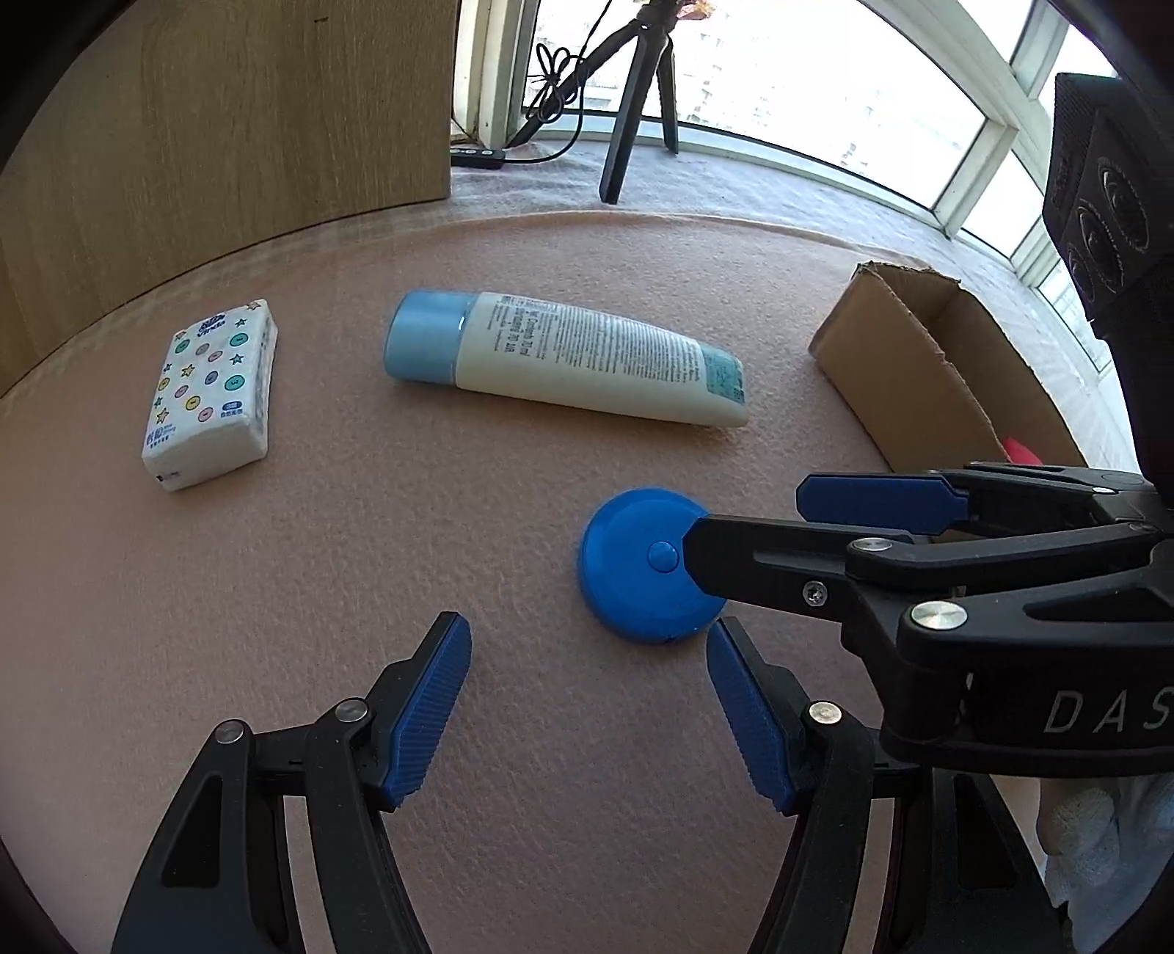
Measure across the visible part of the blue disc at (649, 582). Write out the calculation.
Real size: about 4.9 cm
Opposite edges: (631, 490), (662, 642)
Size in pixels = sqrt((662 - 631)^2 + (642 - 490)^2) = 155 px
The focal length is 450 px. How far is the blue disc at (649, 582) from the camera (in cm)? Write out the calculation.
Depth = focal length * real size / size in pixels = 450 * 4.9 / 155 = 14.2 cm
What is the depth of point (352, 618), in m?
0.123
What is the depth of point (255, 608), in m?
0.117
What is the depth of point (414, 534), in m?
0.140
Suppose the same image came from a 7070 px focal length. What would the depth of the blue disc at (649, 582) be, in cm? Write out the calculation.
Depth = focal length * real size / size in pixels = 7070 * 4.9 / 155 = 223.5 cm
